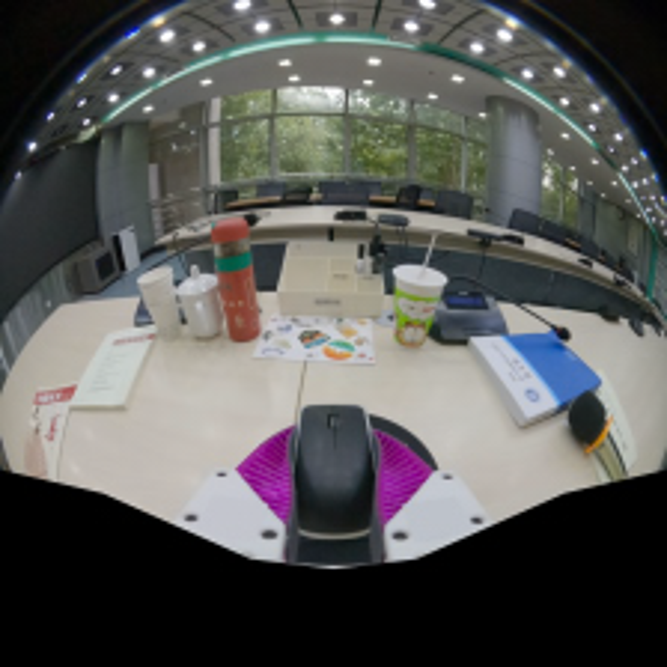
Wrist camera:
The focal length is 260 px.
**Question:** The spot at pixel (320,117) vs the spot at pixel (454,418), which is nearer the lens?
**Answer:** Should be the spot at pixel (454,418).

**Question:** From where this photo was taken, how far away is the spot at pixel (135,311)?
**Answer:** Its depth is about 20.9 inches.

**Question:** Distance of the spot at pixel (513,430) from the lens?
**Answer:** Estimated at 11.6 inches.

